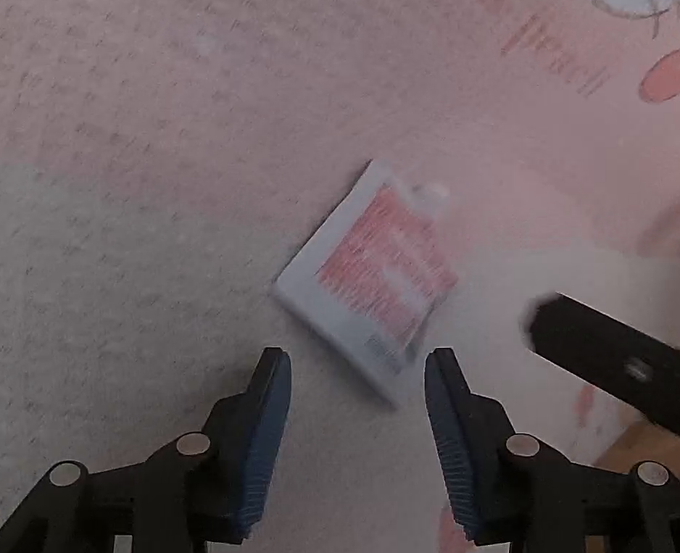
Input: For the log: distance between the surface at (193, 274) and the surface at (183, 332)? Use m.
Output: 0.017 metres
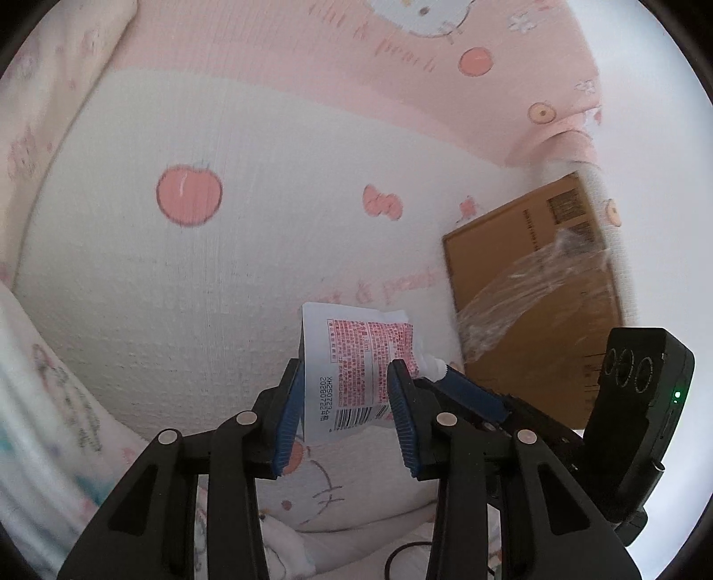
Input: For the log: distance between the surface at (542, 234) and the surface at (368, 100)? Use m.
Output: 0.290 metres
